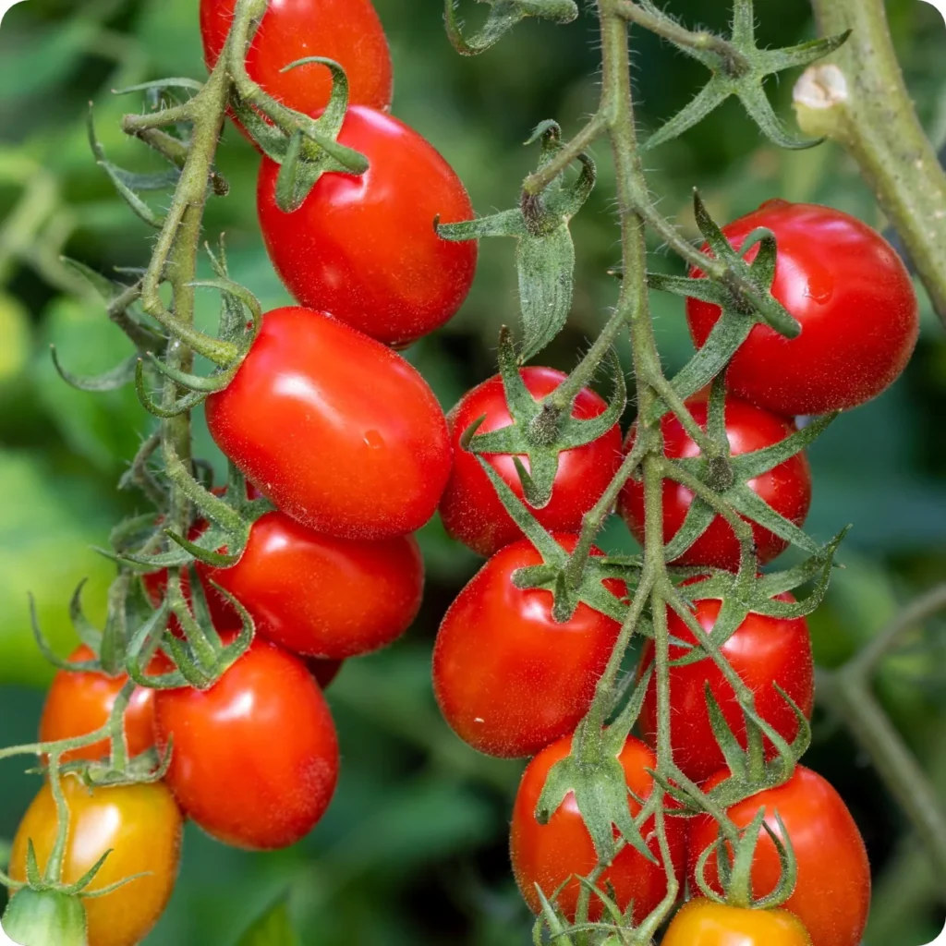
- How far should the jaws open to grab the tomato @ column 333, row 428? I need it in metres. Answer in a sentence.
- To grasp the tomato @ column 333, row 428, the gripper must open about 0.029 metres.
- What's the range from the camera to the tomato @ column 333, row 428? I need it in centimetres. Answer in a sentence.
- Along the camera's viewing axis, the tomato @ column 333, row 428 is 31.1 centimetres out.
